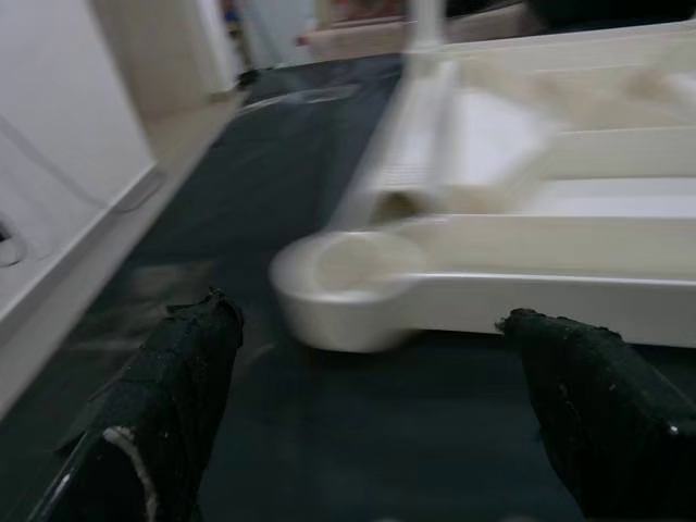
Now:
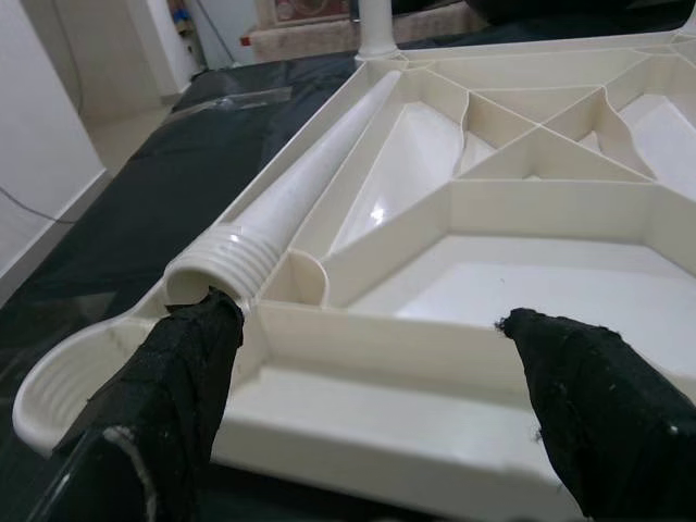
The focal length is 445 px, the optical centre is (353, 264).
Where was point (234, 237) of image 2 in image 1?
moved
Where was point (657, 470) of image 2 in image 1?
on the gripper
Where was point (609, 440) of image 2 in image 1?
on the gripper
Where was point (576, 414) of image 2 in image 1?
on the gripper
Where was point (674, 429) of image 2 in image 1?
on the gripper
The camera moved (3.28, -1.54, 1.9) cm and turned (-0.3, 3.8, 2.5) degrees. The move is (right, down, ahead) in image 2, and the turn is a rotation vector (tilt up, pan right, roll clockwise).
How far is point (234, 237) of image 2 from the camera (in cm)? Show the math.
Match in image 1: it moved, so can't triangulate
Depth: about 18.3 cm
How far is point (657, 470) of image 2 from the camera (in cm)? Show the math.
Match in image 1: it moves with the camera, so can't triangulate
Depth: about 6.0 cm
